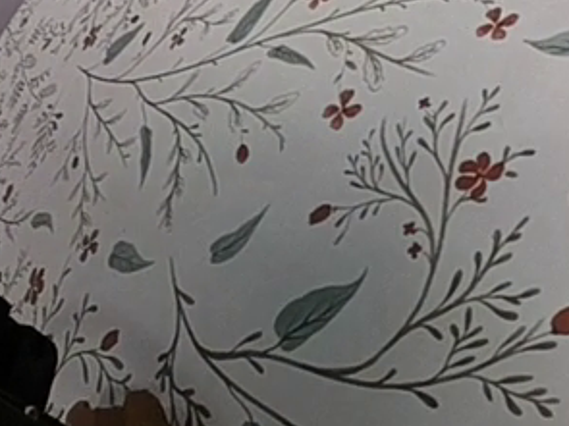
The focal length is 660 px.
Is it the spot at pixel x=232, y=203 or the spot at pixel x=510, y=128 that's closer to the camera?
the spot at pixel x=510, y=128
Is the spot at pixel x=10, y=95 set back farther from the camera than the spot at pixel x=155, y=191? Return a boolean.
true
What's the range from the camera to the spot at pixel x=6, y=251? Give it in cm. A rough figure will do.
34 cm
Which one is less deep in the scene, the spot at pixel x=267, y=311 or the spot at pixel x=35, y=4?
the spot at pixel x=267, y=311
